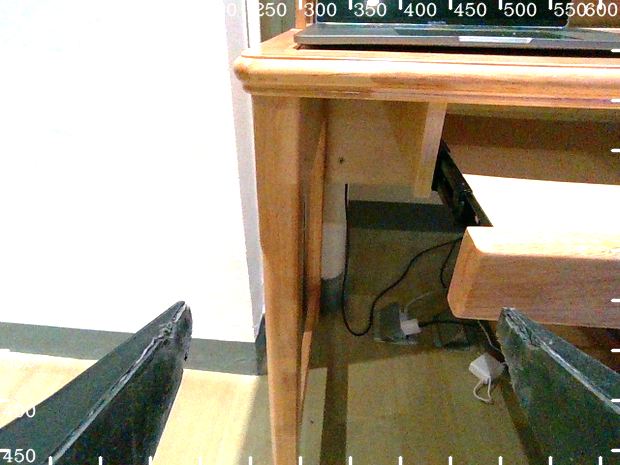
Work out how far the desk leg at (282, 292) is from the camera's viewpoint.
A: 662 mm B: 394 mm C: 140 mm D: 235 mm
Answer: B
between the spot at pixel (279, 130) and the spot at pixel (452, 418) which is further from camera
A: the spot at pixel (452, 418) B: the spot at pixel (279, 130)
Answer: A
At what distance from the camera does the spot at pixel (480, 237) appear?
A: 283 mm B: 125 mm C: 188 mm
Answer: C
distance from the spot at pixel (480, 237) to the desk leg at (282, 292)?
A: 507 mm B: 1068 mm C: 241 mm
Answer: C
